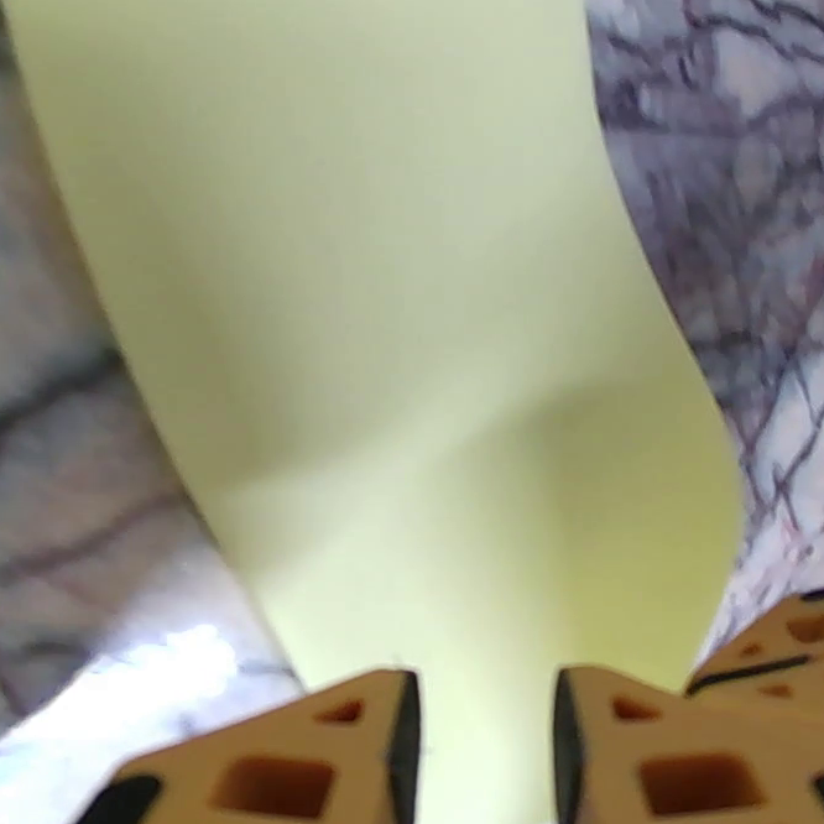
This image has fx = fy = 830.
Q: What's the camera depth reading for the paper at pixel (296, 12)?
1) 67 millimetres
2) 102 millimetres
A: 2
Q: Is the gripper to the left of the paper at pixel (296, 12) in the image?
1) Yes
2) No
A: 2
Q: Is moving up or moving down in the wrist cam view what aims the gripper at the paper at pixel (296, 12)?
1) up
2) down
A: 1
